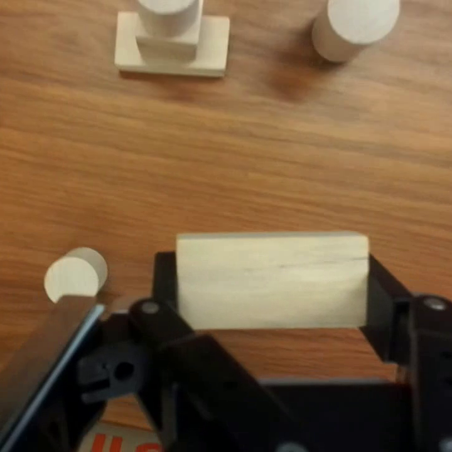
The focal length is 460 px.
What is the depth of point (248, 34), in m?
0.26
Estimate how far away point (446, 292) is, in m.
0.28
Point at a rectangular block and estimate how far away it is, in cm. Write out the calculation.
Position in the image: (273, 280)
Opposite edges: (272, 233), (273, 328)
Apparent span = √((273 - 272)² + (328 - 233)²) = 95 px
Physical span ≈ 3.1 cm
Distance = focal length · physical span / apparent span = 460 · 3.1 / 95 = 15.0 cm
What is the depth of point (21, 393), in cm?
8.9
